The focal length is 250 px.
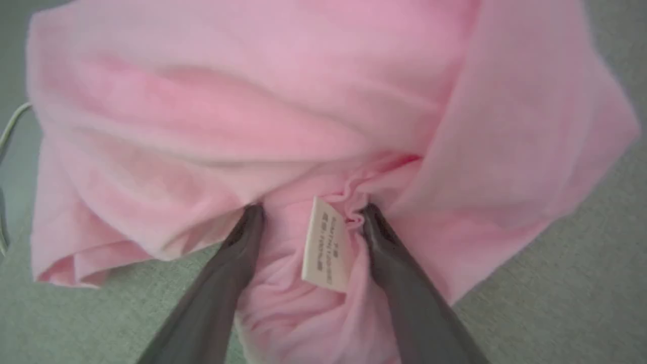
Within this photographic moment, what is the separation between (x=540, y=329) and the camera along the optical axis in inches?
4.32

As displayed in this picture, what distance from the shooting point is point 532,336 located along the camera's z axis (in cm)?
11.0

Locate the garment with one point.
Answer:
(303, 100)

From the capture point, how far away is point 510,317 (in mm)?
111

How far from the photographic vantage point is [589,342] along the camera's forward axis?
0.11 m

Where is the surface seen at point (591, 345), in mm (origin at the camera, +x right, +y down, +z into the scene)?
(128, 80, 107)

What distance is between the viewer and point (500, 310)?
0.11 metres

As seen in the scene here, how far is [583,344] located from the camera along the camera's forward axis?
0.11 m

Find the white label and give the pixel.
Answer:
(323, 248)

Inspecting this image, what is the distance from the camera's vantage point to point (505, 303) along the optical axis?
0.365ft

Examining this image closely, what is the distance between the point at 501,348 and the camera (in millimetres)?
108

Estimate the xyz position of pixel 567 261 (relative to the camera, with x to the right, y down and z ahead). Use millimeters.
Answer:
(114, 39, 109)
